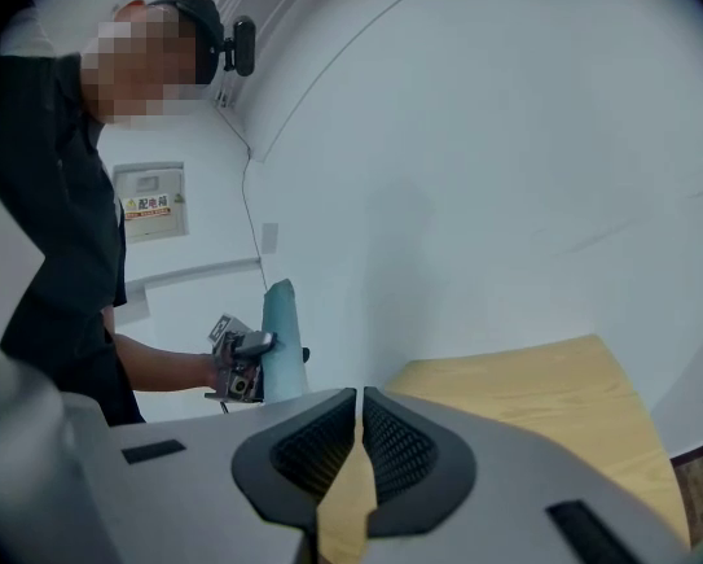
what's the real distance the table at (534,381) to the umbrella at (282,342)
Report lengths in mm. 520 millimetres
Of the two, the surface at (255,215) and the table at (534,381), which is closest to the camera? the table at (534,381)
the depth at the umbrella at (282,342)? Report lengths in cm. 27.1 centimetres
